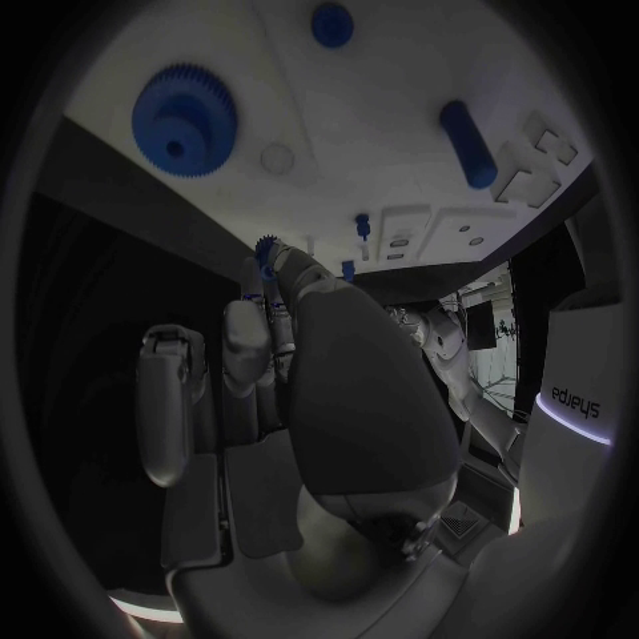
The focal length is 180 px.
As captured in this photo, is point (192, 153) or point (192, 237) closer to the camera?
point (192, 153)

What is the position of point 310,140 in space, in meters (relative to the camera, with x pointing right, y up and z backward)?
(-0.003, 0.080, -0.081)

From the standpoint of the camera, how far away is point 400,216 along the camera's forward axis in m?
0.158

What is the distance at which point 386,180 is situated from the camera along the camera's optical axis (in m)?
0.126

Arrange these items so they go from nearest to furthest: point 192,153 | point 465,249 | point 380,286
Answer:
point 192,153, point 465,249, point 380,286

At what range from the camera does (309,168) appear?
115 mm

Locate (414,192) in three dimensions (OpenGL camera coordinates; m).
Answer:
(0.091, 0.093, -0.134)

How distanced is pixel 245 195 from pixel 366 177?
0.101 metres

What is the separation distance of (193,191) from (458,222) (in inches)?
10.54

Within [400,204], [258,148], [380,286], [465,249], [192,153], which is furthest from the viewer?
[380,286]

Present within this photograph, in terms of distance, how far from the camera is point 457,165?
0.314 feet

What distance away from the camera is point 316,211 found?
0.534ft

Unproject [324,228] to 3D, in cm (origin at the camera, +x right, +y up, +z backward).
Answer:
(1.0, 8.2, -19.2)

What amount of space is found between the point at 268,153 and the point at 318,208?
70mm

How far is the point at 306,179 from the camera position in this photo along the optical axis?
125mm

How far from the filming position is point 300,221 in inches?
6.96

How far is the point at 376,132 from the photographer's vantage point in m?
0.075

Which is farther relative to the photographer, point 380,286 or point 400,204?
point 380,286

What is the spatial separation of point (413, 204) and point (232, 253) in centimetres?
22.2

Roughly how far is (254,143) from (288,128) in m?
0.023

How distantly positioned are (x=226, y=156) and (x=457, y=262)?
1.252ft

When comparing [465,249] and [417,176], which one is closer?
[417,176]

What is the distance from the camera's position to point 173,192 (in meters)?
0.106
